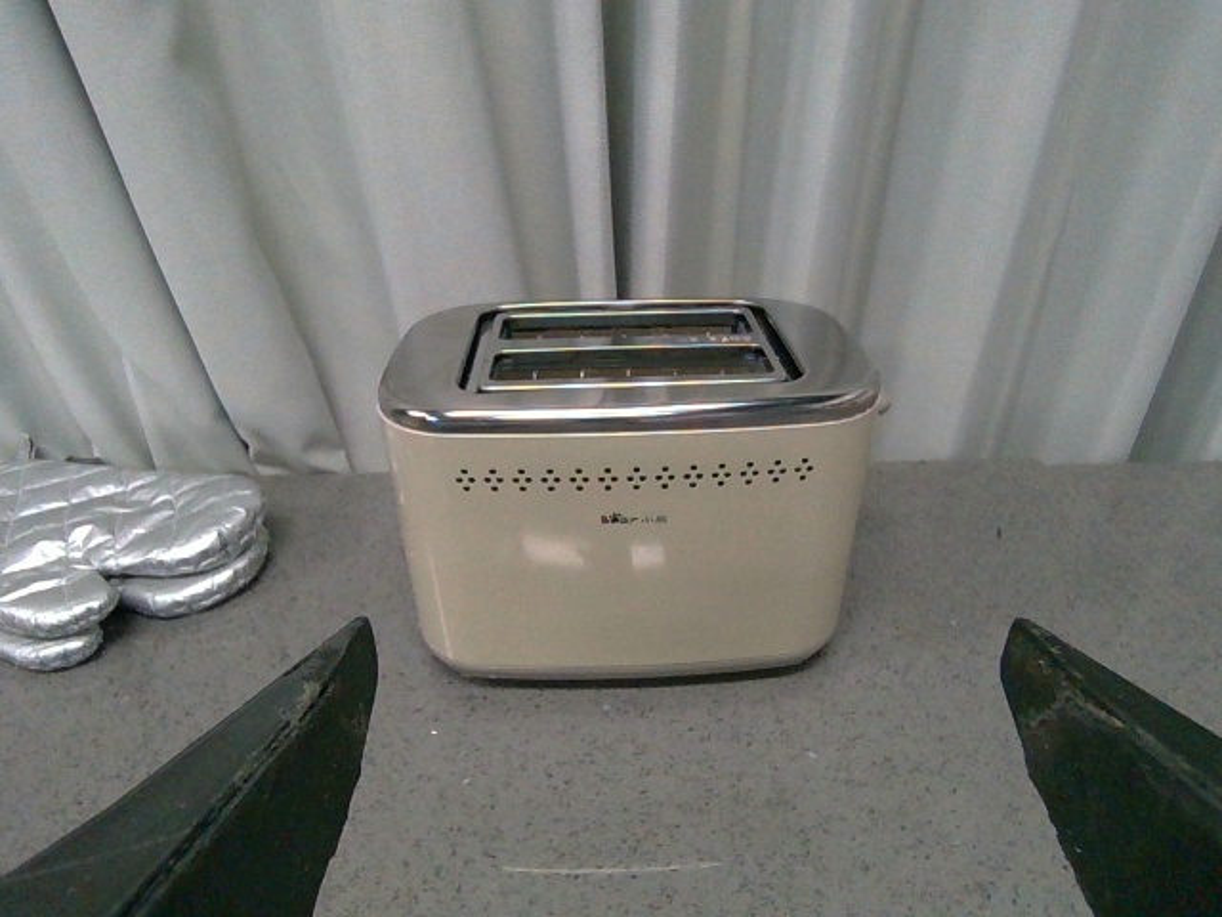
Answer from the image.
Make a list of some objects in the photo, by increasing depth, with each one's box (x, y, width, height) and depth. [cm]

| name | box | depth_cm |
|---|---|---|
| beige toaster | [380, 300, 500, 378] | 36.1 |
| silver oven mitt | [0, 460, 267, 211] | 49.6 |
| white curtain | [0, 0, 1222, 470] | 52.5 |

